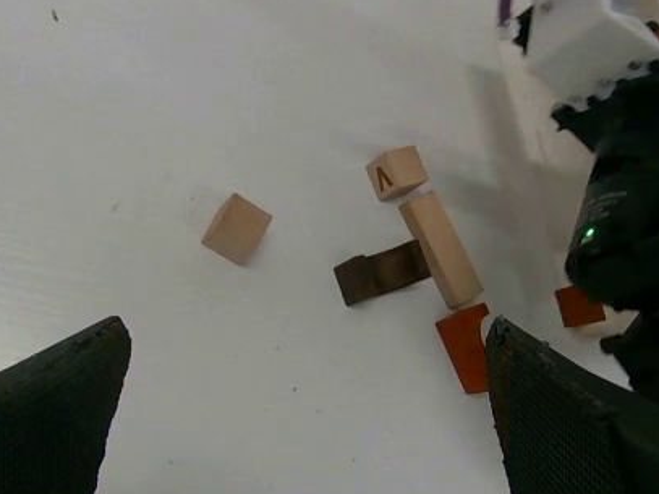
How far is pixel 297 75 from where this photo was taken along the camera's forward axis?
0.490 m

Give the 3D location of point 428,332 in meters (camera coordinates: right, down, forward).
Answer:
(0.074, 0.065, 0.478)

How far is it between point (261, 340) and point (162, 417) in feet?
0.258

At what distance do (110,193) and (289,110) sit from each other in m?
0.149

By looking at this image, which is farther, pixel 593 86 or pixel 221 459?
pixel 221 459

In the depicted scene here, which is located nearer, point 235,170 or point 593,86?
point 593,86

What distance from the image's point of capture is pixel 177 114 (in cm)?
43.2

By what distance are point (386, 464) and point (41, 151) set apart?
0.300 metres

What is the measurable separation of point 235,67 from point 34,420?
0.396m

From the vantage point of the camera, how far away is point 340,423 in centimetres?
42.4

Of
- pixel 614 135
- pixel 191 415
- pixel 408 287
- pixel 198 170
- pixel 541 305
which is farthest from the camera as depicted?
pixel 541 305

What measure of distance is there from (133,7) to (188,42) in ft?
0.142

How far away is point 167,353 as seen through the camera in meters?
0.383

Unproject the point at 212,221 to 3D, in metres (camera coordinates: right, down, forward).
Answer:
(-0.076, -0.017, 0.413)

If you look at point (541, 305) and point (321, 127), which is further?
point (541, 305)

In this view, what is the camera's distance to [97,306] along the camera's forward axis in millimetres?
372

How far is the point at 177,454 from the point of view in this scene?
0.370m

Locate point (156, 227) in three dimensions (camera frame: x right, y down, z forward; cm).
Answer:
(-11.0, -1.2, 40.2)

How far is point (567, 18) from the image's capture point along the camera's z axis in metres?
0.322

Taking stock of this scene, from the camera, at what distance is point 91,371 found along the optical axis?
127 millimetres

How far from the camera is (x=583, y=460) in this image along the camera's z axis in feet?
0.294

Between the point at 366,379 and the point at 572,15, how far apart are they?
0.261 metres

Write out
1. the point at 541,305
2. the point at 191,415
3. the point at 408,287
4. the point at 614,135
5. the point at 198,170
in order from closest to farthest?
the point at 614,135, the point at 191,415, the point at 198,170, the point at 408,287, the point at 541,305
